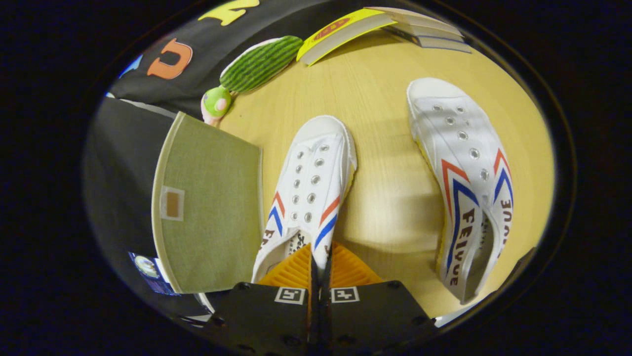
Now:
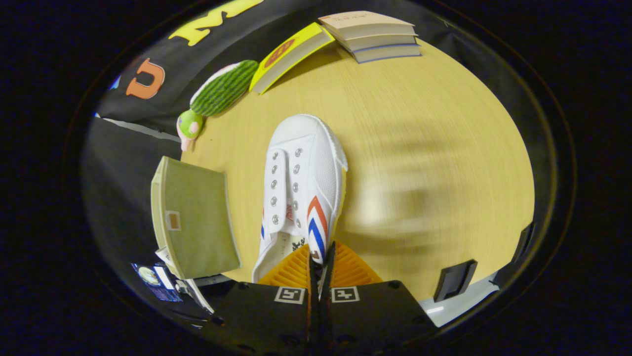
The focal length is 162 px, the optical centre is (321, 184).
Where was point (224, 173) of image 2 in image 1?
[260, 148]
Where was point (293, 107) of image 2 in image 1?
[360, 74]
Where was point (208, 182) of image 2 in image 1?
[238, 153]
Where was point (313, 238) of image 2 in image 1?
moved
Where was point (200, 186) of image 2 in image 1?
[224, 158]
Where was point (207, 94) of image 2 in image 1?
[243, 64]
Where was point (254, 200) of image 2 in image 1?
hidden
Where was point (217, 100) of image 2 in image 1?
[254, 70]
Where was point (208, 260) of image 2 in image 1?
[222, 268]
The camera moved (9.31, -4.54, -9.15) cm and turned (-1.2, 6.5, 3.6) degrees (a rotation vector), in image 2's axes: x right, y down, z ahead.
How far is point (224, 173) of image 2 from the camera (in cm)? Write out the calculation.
Same point in image 1: (260, 148)
Lens distortion: too large to triangulate
Estimated depth ≈ 37.9 cm
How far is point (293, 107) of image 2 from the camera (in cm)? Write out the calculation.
Same point in image 1: (360, 74)
Lens distortion: too large to triangulate
Estimated depth ≈ 31.7 cm
